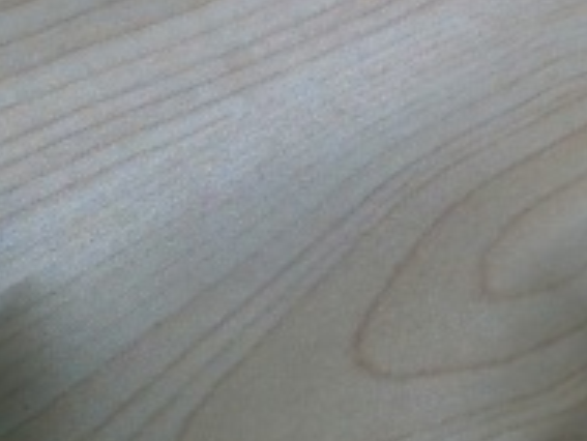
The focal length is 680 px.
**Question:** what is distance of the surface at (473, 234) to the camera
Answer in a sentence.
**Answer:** From where the picture was taken, the surface at (473, 234) is about 108 millimeters away.

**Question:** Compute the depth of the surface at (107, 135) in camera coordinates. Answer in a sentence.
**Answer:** The camera is separated from the surface at (107, 135) by 111 millimeters.

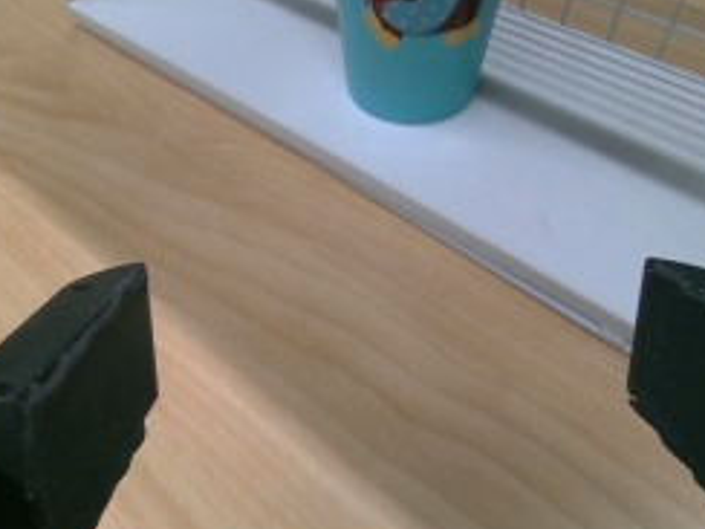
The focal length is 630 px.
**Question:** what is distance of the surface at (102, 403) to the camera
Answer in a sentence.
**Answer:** From where the picture was taken, the surface at (102, 403) is about 74 millimeters away.

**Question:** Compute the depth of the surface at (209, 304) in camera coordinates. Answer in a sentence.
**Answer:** The camera is separated from the surface at (209, 304) by 239 millimeters.

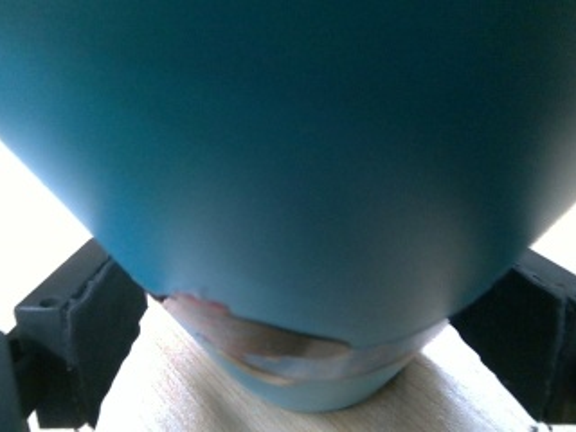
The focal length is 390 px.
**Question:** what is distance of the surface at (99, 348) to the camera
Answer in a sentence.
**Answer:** From where the picture was taken, the surface at (99, 348) is about 67 millimeters away.

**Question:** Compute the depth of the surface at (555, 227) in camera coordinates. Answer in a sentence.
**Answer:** The camera is separated from the surface at (555, 227) by 139 millimeters.

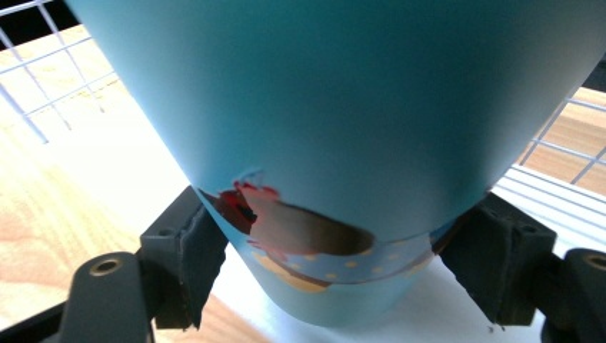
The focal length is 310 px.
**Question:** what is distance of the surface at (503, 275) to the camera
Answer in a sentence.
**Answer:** From where the picture was taken, the surface at (503, 275) is about 69 millimeters away.

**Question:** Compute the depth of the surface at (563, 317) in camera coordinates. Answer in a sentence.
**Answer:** The camera is separated from the surface at (563, 317) by 61 millimeters.

